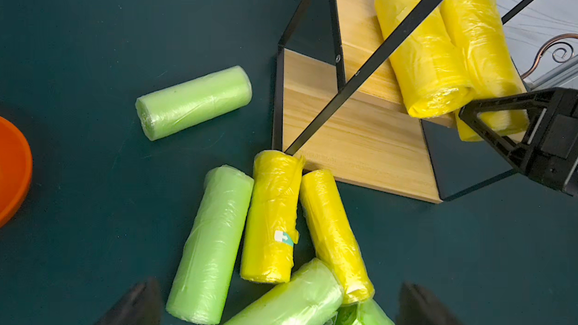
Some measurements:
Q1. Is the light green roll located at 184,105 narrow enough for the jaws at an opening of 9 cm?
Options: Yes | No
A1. Yes

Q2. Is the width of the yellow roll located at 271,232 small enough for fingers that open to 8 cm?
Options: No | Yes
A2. Yes

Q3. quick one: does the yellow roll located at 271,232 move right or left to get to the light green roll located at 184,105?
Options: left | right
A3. left

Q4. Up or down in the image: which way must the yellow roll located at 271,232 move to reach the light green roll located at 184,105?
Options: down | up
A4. up

